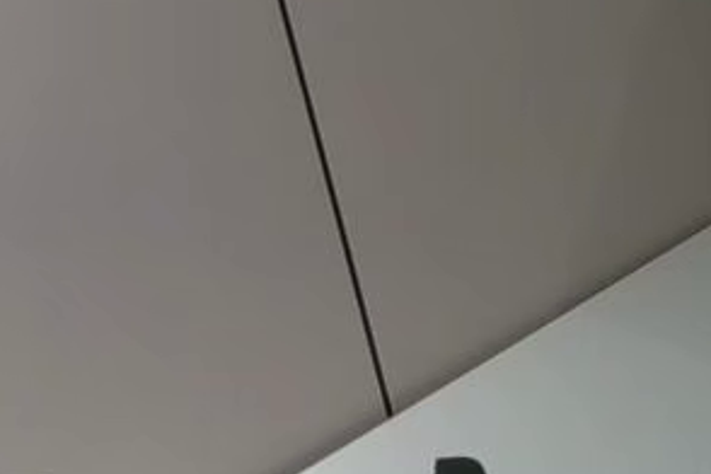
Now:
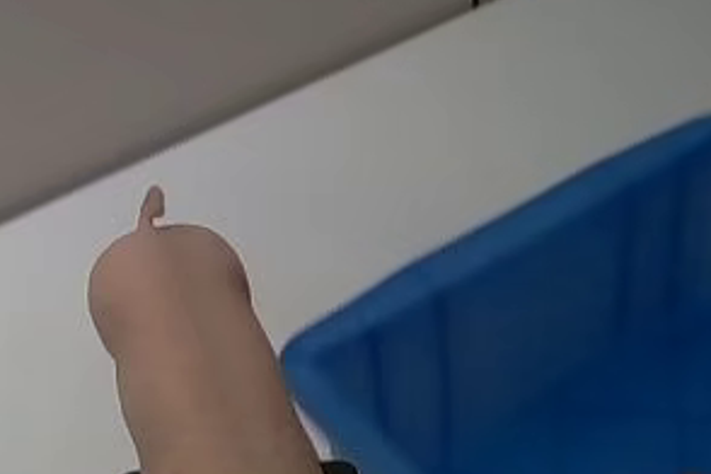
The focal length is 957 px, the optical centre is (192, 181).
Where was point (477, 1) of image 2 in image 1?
[391, 410]
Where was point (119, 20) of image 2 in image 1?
out of view
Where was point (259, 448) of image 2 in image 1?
out of view
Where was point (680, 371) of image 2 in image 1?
out of view
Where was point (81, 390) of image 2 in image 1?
out of view
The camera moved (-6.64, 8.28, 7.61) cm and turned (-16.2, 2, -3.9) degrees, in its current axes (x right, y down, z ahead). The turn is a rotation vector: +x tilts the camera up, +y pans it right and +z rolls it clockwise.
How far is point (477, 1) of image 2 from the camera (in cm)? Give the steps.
Match in image 1: (391, 410)
Lens distortion: small
Corrected for the turn = (391, 410) rotated by (16.2, -2, 3.9) degrees = (345, 146)
Parallax in y = 146 - 1 = 145 px
Pixels from centre = 146 - 181 = -35 px
Depth = (focal length * move down - pixels from centre * move ahead) / parallax = (957 * 8.28 - (-35) * 7.61) / 145 = (7923.96 - (-266.35)) / 145 = 8190.31 / 145 = 56.5 cm
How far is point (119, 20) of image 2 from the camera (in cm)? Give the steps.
Match in image 1: out of view, so can't triangulate
Depth ≈ 45.5 cm
